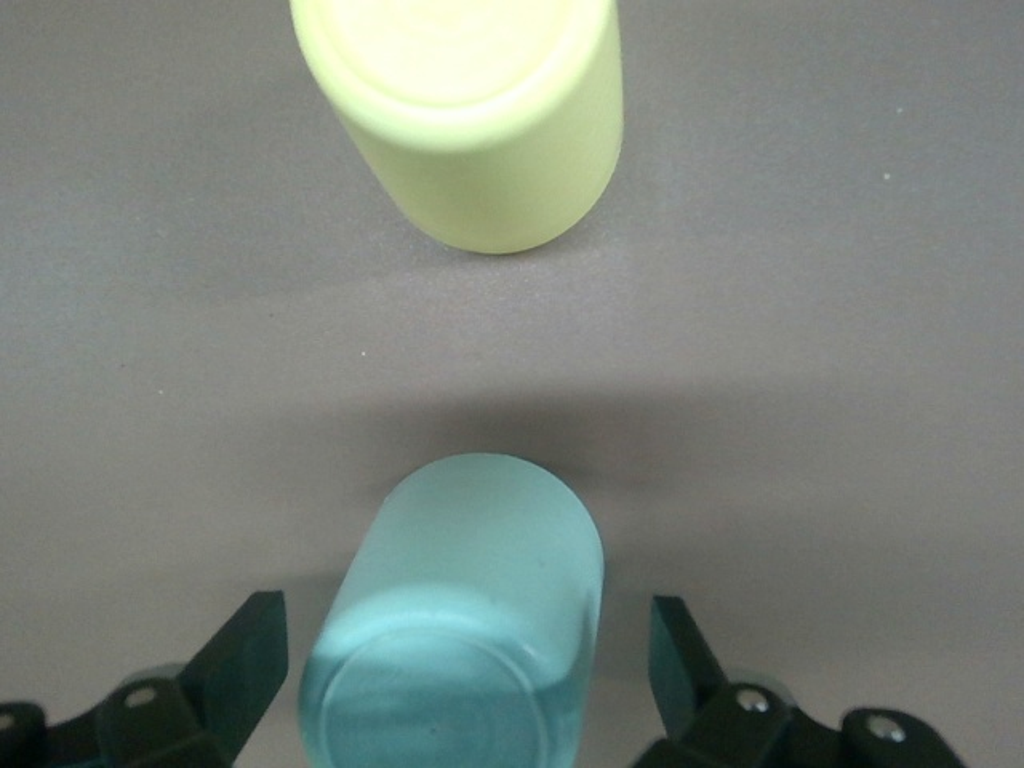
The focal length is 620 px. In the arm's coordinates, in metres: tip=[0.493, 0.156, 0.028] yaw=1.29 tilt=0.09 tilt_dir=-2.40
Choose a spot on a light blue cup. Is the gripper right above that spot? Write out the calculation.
Light blue cup: pixel (450, 663)
Going straight down, the gripper lands at: (475, 611)
Offset right in the picture ≈ 0.003 m
Offset up in the picture ≈ 0.012 m (measured in the arm's xy plane; from this camera angle, the point appears below the landing spot)
Picture right, in the arm's axes = (cos(yaw), sin(yaw)) = (cos(1.29), sin(1.29)) = (0.277, 0.961)
Picture up, in the arm's axes = (-sin(yaw), cos(yaw)) = (-0.961, 0.277)
Move = offset right × picture right + offset up × picture up = 0.003 × (0.277, 0.961) + 0.012 × (-0.961, 0.277) = (-0.011, 0.006) m
Goal = tip + move = (0.493, 0.156) + (-0.011, 0.006) = (0.482, 0.162) m
Length of the move = √((-0.011)² + 0.006²) = 0.013 m
Lined up (within 0.02 m)? 0.013 < 0.02, so yes
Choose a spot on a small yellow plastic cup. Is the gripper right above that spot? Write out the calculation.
Small yellow plastic cup: pixel (477, 104)
Going straight down, the gripper lands at: (475, 611)
Offset right in the picture ≈ 0.009 m
Offset up in the picture ≈ 0.112 m
Picture right, in the arm's axes = (cos(yaw), sin(yaw)) = (cos(1.29), sin(1.29)) = (0.277, 0.961)
Picture up, in the arm's axes = (-sin(yaw), cos(yaw)) = (-0.961, 0.277)
Move = offset right × picture right + offset up × picture up = 0.009 × (0.277, 0.961) + 0.112 × (-0.961, 0.277) = (-0.105, 0.040) m
Goal = tip + move = (0.493, 0.156) + (-0.105, 0.040) = (0.388, 0.196) m
Length of the move = √((-0.105)² + 0.040²) = 0.112 m
Lined up (within 0.02 m)? 0.112 ≥ 0.02, so no
